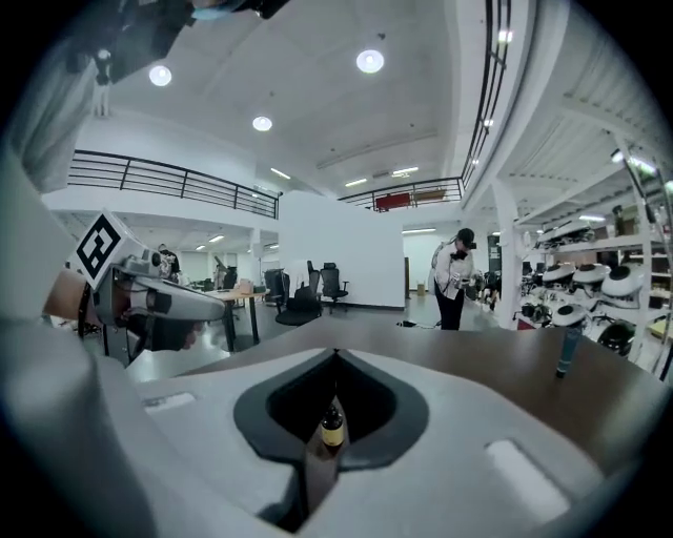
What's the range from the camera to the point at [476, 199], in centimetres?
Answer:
256.1cm
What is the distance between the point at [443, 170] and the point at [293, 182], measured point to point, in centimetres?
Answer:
659.7cm
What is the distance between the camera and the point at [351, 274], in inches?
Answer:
150.4in
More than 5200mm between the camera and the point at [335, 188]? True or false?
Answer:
True
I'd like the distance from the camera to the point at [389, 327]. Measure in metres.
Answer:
0.632m
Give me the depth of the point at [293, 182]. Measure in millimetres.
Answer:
6340mm
